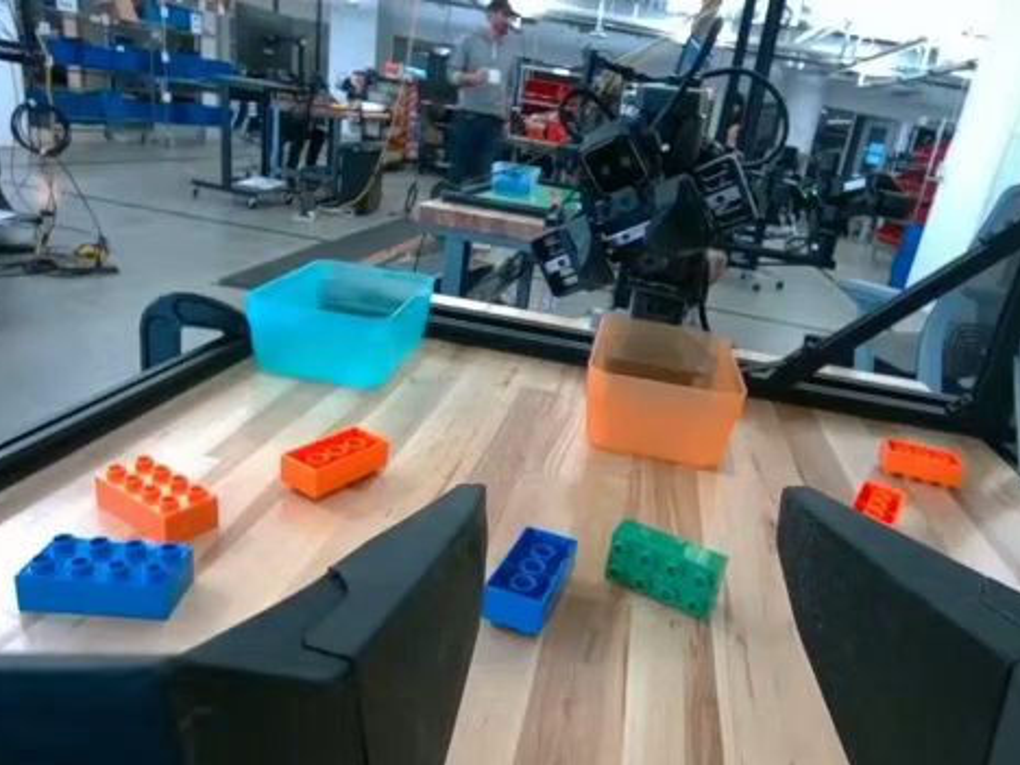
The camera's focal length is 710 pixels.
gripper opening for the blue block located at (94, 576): 4 cm
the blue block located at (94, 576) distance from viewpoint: 32 cm
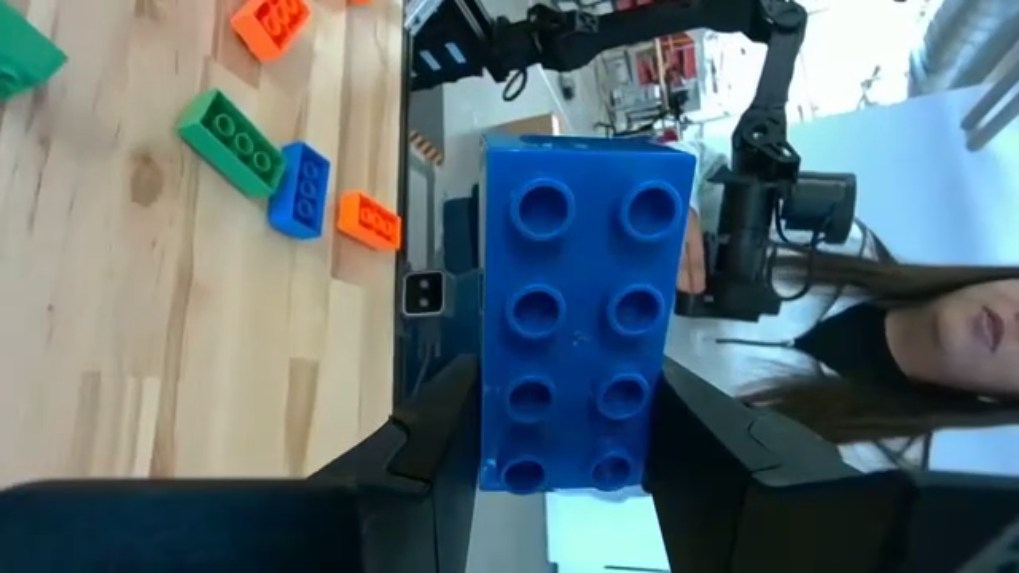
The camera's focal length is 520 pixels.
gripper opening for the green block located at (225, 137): 4 cm
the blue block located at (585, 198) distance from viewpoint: 9 cm
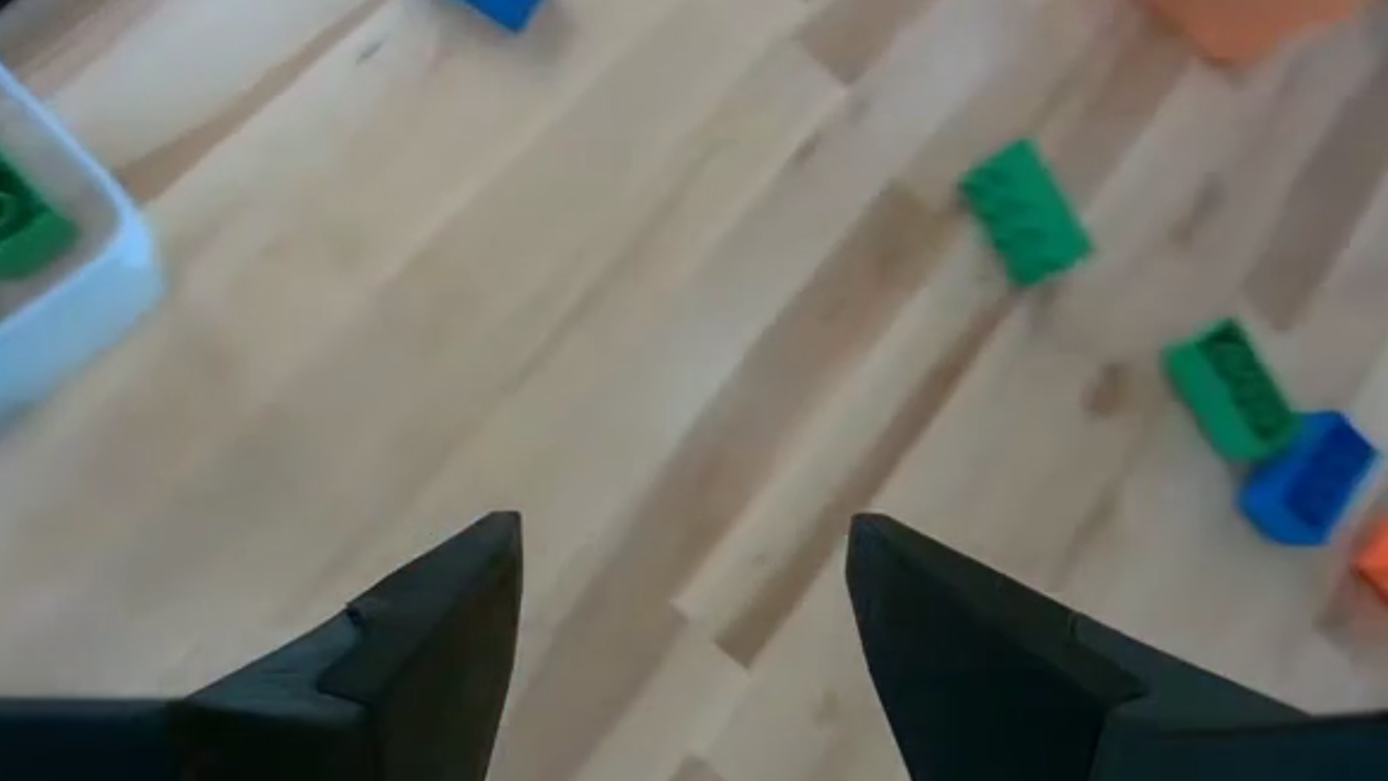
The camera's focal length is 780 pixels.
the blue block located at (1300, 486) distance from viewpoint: 37 cm
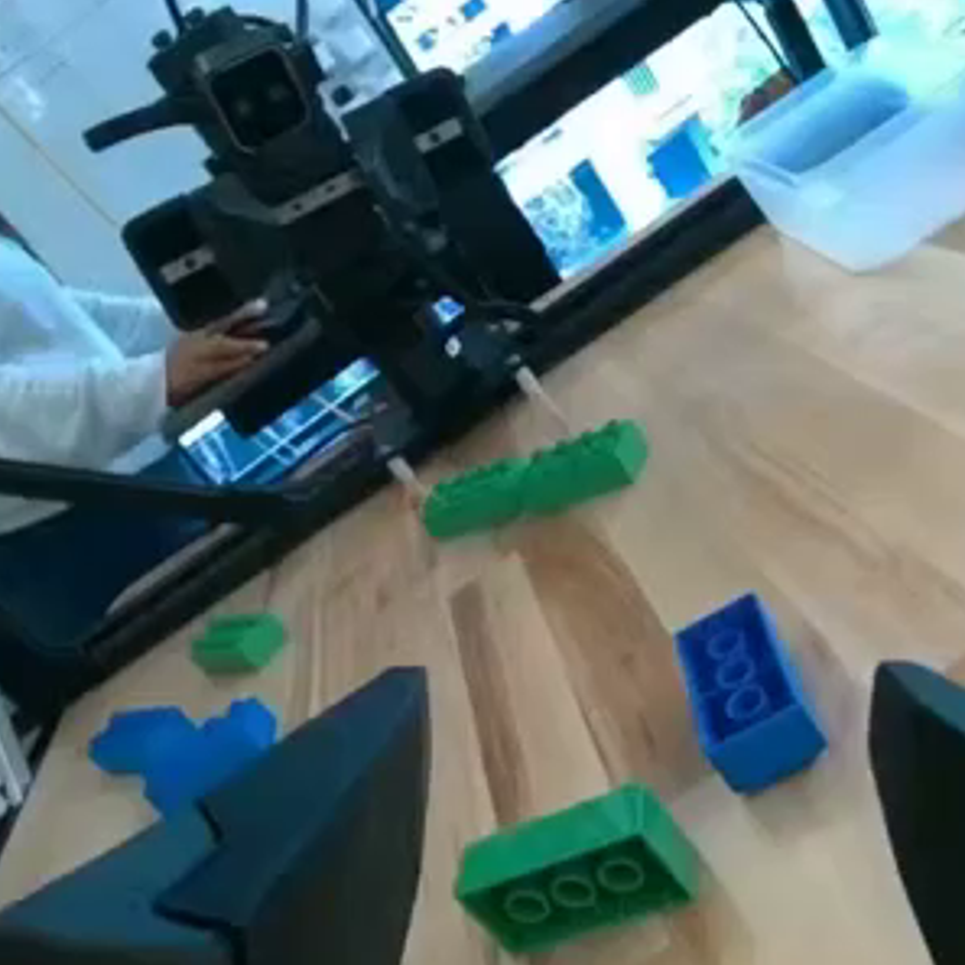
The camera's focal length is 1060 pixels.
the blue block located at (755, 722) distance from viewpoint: 31 cm
